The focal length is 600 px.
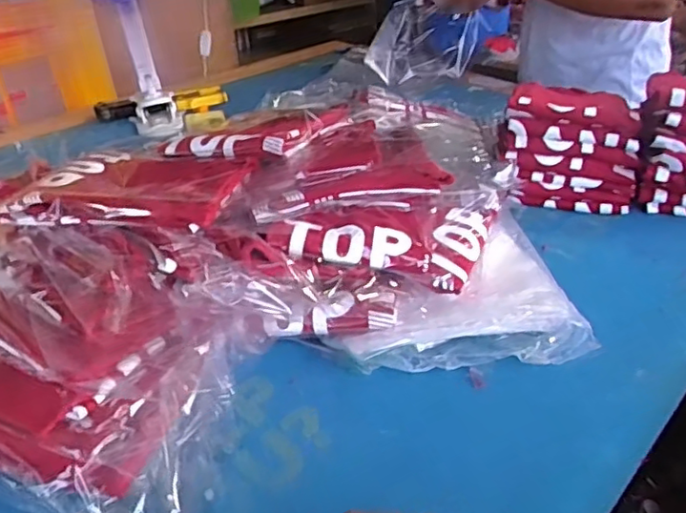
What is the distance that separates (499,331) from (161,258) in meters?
0.35

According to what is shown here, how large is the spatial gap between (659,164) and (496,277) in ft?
0.98

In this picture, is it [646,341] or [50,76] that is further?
[50,76]

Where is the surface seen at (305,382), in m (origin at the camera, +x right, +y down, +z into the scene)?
(-0.036, 0.125, 0.595)

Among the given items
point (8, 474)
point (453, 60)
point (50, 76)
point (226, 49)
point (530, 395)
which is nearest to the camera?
point (8, 474)

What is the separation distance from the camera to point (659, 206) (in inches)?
32.76

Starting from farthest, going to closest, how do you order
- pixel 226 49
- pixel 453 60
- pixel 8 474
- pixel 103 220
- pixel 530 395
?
1. pixel 226 49
2. pixel 453 60
3. pixel 103 220
4. pixel 530 395
5. pixel 8 474

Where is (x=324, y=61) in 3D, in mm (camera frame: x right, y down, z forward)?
(-45, -499, 1545)

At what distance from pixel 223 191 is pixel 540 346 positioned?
0.39 m

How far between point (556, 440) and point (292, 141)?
1.509 ft

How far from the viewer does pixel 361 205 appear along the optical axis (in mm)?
727

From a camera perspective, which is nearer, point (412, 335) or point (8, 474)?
point (8, 474)

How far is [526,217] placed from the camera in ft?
2.71

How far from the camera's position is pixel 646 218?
830 mm

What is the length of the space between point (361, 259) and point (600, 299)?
28.4 centimetres

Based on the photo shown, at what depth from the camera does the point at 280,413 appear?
56.5cm

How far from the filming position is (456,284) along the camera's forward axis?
0.67m

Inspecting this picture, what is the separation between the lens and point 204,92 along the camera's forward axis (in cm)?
127.7

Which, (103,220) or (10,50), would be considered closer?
(103,220)

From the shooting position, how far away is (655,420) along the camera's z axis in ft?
1.77

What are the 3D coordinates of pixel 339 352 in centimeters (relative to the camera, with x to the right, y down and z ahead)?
(-0.3, 10.0, 62.4)

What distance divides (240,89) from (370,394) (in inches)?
40.72

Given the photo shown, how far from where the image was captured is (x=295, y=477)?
0.51m
